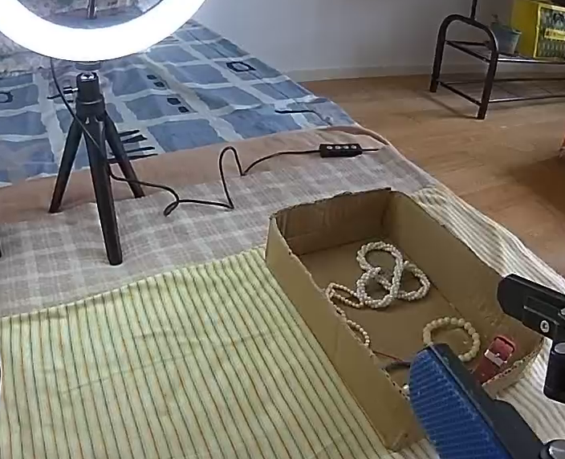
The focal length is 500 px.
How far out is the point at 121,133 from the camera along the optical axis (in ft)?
2.601

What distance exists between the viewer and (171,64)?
1.139m

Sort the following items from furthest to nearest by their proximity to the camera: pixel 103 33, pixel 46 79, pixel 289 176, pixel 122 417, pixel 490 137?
pixel 490 137, pixel 46 79, pixel 289 176, pixel 103 33, pixel 122 417

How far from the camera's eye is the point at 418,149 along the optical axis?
1.593m

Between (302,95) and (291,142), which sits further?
(302,95)

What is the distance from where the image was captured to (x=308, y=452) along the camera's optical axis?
349mm

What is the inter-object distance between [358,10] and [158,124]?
148.3 centimetres

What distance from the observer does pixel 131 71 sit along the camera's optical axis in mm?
1079

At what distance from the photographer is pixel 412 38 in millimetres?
2188

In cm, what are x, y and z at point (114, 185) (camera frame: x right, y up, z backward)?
(-22.2, 5.8, -62.9)

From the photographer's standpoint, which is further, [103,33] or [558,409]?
[103,33]

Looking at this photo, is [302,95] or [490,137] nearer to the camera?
[302,95]

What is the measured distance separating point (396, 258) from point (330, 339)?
0.165 metres

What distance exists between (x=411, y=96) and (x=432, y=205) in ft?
4.993

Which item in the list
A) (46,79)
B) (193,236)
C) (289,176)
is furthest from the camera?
(46,79)

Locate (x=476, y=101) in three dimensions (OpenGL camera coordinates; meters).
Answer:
(0.843, 0.526, -1.956)

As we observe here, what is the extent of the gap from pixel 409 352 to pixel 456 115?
1691 mm

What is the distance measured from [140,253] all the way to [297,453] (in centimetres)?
28.5

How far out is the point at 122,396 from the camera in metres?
0.368

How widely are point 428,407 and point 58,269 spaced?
46.9cm

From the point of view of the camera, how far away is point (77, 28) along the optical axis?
415 millimetres

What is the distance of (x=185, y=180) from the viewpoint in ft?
2.158

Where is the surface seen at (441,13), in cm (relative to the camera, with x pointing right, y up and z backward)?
(81.2, 103.3, -218.3)
